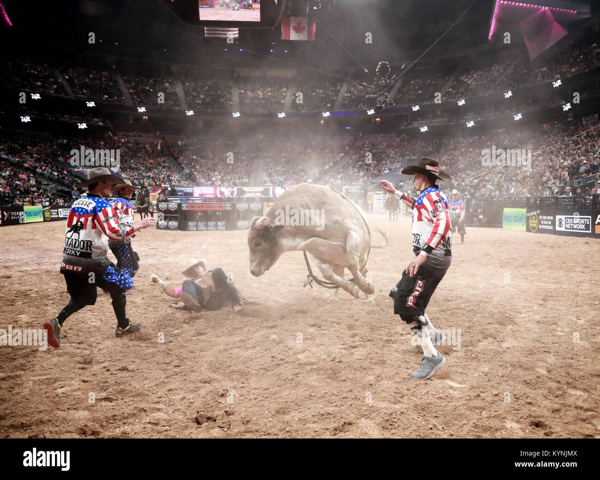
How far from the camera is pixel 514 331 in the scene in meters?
4.43

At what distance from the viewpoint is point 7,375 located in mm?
3291

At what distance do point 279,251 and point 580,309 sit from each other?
5.24m

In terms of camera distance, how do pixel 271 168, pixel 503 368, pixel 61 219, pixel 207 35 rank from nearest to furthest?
pixel 503 368 → pixel 207 35 → pixel 61 219 → pixel 271 168

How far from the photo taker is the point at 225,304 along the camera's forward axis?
5.56 m

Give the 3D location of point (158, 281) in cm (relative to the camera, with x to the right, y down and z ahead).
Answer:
(-225, 67, 486)

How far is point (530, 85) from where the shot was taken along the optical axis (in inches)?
1160

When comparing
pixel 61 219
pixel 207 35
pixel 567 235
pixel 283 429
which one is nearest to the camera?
pixel 283 429

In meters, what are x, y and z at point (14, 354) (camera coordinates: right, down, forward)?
(-3.50, 1.40, 3.75)

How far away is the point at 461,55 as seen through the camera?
38.7 m

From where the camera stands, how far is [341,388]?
10.2 feet

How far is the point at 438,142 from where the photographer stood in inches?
1565

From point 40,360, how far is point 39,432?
153cm

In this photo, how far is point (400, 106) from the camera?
38656 mm

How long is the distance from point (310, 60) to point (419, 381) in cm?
4917

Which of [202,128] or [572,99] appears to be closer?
[572,99]

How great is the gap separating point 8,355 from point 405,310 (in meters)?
4.77

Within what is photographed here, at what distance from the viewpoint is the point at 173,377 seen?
131 inches

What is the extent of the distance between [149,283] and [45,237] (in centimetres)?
1019

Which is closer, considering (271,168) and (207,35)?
(207,35)

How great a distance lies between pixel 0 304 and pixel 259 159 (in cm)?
3916

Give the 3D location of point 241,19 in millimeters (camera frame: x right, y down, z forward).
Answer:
(-2175, -8170, 11289)

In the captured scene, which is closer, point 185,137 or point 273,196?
point 273,196
